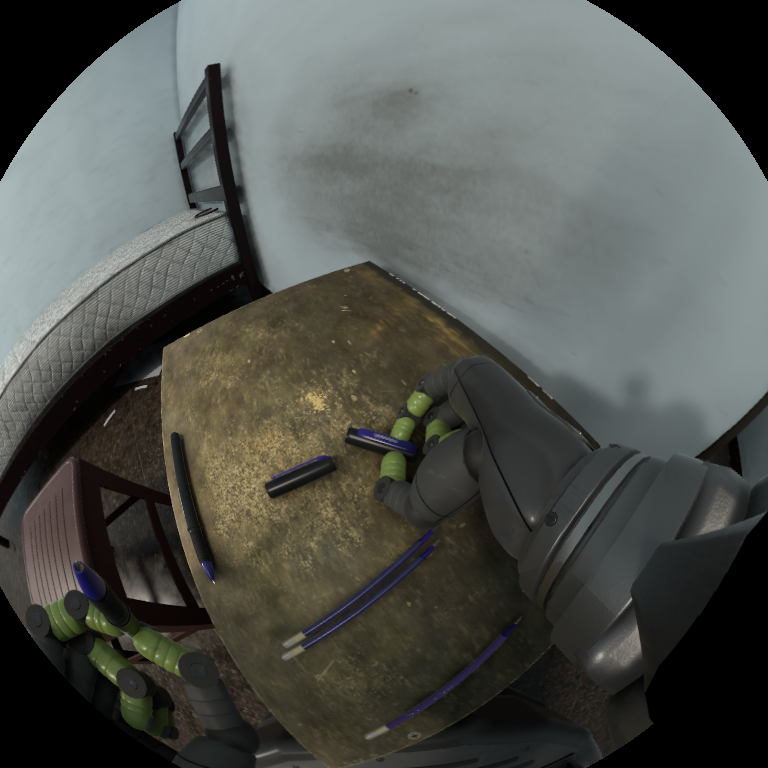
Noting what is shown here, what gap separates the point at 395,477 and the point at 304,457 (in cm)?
7.2

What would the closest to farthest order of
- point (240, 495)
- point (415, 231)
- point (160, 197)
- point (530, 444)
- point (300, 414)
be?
point (530, 444) < point (240, 495) < point (300, 414) < point (415, 231) < point (160, 197)

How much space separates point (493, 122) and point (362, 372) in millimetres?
294

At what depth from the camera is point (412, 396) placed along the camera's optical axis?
0.600 ft

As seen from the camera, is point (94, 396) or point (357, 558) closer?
point (357, 558)

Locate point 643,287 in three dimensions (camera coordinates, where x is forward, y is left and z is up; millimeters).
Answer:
(147, -246, 91)

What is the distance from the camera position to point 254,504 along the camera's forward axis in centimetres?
15.6

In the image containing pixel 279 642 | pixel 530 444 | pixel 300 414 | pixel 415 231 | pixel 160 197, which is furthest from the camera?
pixel 160 197

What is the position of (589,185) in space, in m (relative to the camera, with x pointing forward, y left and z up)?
(0.134, -0.185, 0.179)

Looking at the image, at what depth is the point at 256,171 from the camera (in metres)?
0.470

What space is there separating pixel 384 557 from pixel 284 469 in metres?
0.093

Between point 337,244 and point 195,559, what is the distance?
0.513 m

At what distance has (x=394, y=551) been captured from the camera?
0.140 meters

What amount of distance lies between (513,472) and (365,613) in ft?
0.424

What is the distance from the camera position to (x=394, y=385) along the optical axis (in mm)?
224

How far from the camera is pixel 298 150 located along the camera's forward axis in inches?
13.45

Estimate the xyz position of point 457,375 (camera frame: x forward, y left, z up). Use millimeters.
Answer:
(128, -37, 4)

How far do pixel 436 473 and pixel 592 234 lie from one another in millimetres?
257

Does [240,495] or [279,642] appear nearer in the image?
[279,642]

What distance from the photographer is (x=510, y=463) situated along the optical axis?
7.2 cm

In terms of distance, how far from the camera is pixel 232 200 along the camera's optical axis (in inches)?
22.11

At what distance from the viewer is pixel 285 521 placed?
150 mm
